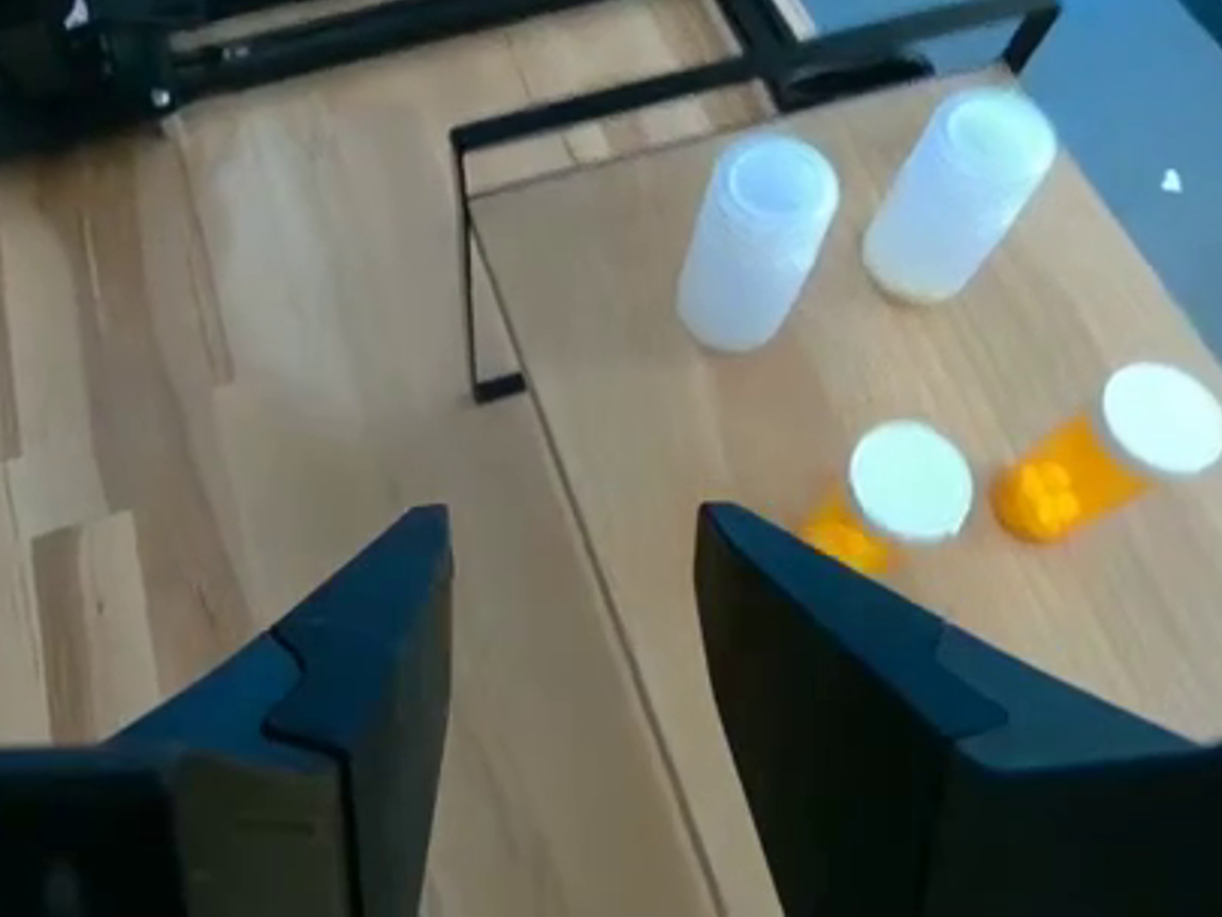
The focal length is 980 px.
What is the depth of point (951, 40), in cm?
34.1
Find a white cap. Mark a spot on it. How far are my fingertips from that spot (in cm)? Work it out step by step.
Where the fingertips would meet: at (591, 541), depth ≈ 10.9 cm
White cap: at (909, 481), depth ≈ 21.0 cm
Forward = object depth − fingertip depth = 21.0 − 10.9 = 10.1 cm
Right of the fingertips ≈ 7.8 cm
Down from the fingertips ≈ 0.4 cm
Distance = √(forward² + right² + down²) = √(10.1² + 7.8² + 0.4²) = 12.8 cm
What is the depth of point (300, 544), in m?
0.42
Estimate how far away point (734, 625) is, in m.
0.09
